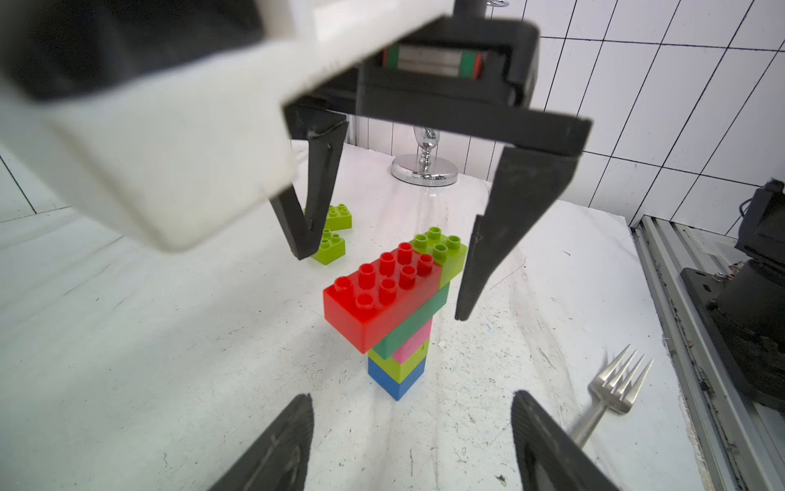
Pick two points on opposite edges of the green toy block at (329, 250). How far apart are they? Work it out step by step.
Real size ≈ 3.8 cm
Edges: (324, 264), (337, 234)
Size in pixels = √((337 - 324)² + (264 - 234)²) = 33 px
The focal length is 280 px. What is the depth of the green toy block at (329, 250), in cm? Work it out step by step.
Distance = focal length · real size / size in pixels = 280 · 3.8 / 33 = 32.2 cm
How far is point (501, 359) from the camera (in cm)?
22.9
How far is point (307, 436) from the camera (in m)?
0.092
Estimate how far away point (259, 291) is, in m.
0.259
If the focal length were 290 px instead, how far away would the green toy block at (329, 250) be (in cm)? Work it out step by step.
Distance = focal length · real size / size in pixels = 290 · 3.8 / 33 = 33.4 cm
